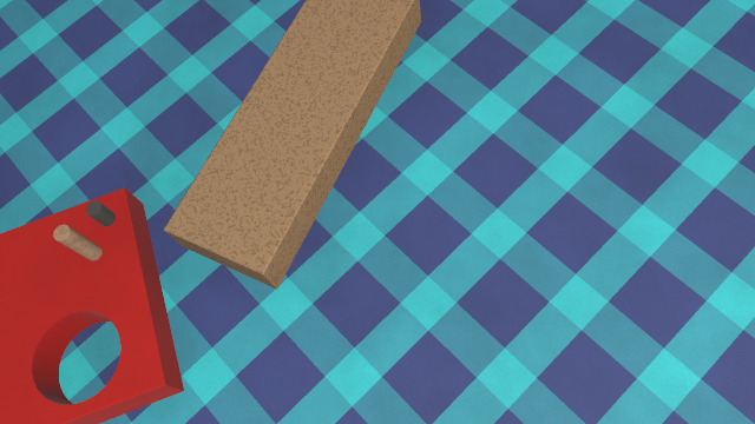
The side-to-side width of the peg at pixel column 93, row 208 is 8 millimetres.
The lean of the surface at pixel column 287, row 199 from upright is 90°.
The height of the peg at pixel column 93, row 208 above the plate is 13 millimetres.
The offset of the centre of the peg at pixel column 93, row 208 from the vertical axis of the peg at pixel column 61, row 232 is 18 millimetres.
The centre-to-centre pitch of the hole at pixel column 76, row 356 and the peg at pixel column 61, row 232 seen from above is 50 millimetres.
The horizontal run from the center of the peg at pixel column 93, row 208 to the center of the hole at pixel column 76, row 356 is 68 millimetres.
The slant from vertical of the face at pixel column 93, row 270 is 90°.
